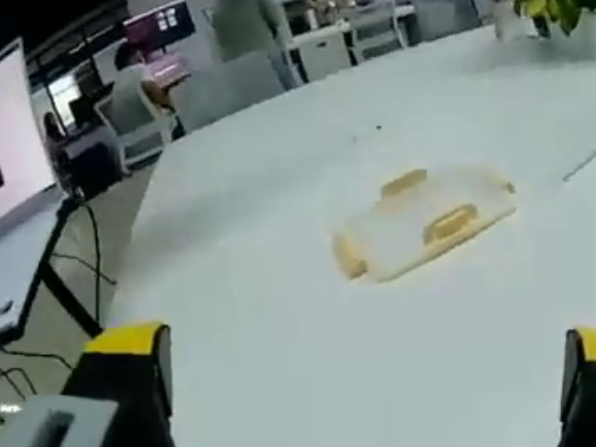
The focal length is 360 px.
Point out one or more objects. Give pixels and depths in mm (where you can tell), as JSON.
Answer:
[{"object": "white table", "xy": [341, 404], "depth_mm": 241}, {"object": "container", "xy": [423, 226]}]

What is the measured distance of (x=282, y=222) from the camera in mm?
472

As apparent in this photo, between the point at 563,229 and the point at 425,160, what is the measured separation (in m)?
0.231

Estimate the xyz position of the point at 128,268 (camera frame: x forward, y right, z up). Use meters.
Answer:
(0.534, -0.280, -0.081)

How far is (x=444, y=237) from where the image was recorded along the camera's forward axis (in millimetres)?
314

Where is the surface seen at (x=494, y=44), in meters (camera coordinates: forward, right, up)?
(0.855, 0.587, 0.538)

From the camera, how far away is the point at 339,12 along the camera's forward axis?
3733mm

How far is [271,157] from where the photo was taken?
68.2 centimetres

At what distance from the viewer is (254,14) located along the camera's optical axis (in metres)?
2.212

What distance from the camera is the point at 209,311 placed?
15.06 inches

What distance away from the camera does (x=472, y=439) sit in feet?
0.581

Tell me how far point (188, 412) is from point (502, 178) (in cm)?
41.7

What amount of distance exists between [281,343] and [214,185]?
42.7cm

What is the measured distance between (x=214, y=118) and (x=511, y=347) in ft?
4.453

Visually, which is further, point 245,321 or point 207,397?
point 245,321

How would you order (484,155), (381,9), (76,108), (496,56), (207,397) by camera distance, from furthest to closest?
(76,108), (381,9), (496,56), (484,155), (207,397)

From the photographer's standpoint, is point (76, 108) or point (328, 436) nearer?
point (328, 436)

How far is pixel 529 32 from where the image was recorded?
32.07 inches
